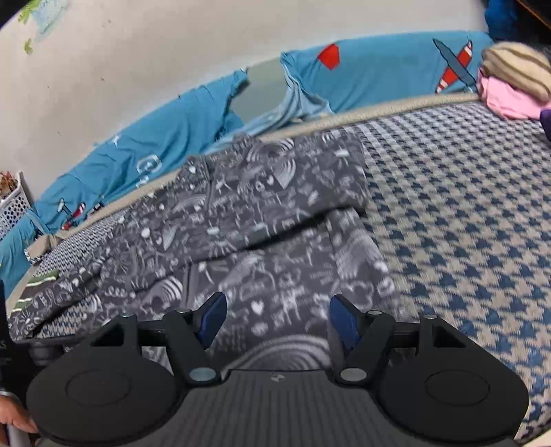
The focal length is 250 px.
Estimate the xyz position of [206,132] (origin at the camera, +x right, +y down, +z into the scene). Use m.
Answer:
(-0.150, -0.226, 0.498)

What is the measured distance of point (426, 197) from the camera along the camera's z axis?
238 millimetres

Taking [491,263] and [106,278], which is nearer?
[491,263]

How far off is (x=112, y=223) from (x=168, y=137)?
0.799 feet

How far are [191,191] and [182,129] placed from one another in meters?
0.188

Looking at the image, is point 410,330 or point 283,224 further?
point 283,224

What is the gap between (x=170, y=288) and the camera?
0.843 feet

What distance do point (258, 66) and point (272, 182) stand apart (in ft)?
1.005

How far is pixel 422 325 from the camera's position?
0.078 meters

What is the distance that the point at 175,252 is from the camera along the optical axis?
294 millimetres

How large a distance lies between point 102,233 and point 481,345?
674 millimetres

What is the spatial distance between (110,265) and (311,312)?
323mm

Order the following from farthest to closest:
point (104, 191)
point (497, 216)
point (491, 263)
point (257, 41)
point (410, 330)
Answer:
point (104, 191), point (257, 41), point (497, 216), point (491, 263), point (410, 330)

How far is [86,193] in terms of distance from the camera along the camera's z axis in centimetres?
59.2

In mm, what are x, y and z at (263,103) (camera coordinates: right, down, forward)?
(-26, -275, 469)

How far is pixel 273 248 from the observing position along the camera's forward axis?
0.254m

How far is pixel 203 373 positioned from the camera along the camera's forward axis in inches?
2.23

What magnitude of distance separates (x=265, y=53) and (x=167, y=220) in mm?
430

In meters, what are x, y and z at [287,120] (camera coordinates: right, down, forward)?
(0.021, -0.232, 0.465)

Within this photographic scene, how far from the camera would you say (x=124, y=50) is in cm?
44.0

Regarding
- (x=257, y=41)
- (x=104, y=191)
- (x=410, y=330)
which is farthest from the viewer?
(x=104, y=191)

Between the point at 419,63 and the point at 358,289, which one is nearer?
the point at 358,289

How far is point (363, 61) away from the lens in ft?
1.350
